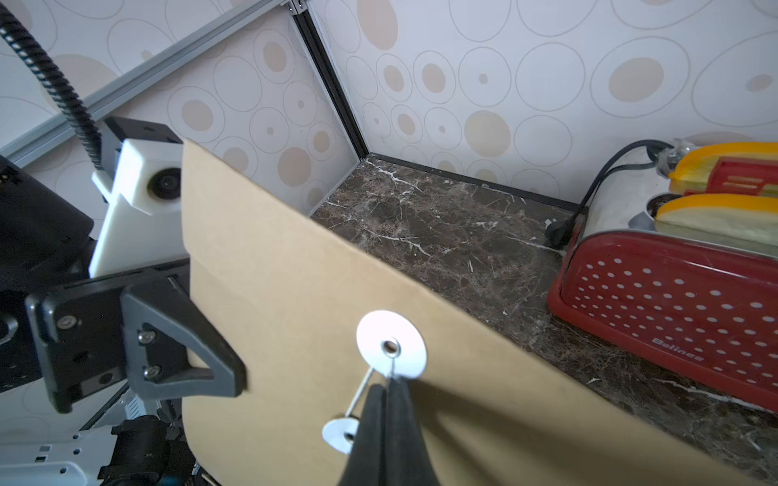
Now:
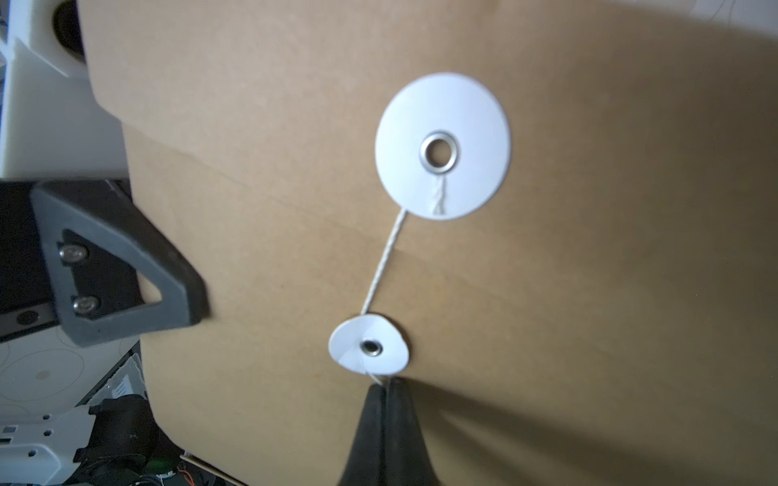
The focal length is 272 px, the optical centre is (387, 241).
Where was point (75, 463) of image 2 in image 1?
[99, 480]
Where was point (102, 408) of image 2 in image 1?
[123, 428]
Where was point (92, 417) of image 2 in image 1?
[114, 437]
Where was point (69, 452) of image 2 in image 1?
[94, 470]
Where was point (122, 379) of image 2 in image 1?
[135, 395]
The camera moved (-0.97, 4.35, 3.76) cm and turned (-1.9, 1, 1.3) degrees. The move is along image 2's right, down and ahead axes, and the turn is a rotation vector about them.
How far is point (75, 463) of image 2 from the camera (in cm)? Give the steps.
Match in image 1: (99, 480)
Lens distortion: small, but non-square pixels can throw off triangulation
Estimated depth: about 31.4 cm
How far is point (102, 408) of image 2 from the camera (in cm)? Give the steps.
Match in image 1: (123, 428)
Lens distortion: small, but non-square pixels can throw off triangulation
Estimated depth: about 35.1 cm
